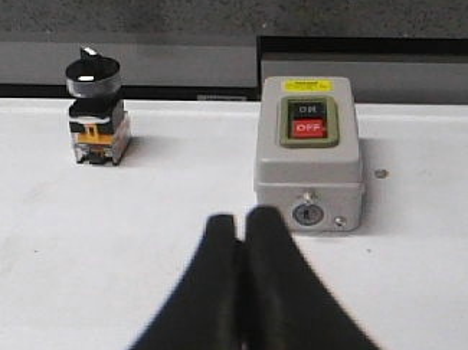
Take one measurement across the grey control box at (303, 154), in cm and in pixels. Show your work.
Physical size ~ 5.5 cm
Edges: (257, 154), (359, 154)
Apparent size = 359 - 257 = 102 px
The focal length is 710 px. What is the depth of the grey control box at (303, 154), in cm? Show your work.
Depth = focal length * physical size / apparent size = 710 * 5.5 / 102 = 38.3 cm
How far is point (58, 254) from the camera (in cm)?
38.9
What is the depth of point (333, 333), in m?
0.077
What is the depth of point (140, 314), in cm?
34.8
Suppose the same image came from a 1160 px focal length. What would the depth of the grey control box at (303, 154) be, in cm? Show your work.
Depth = focal length * physical size / apparent size = 1160 * 5.5 / 102 = 62.5 cm
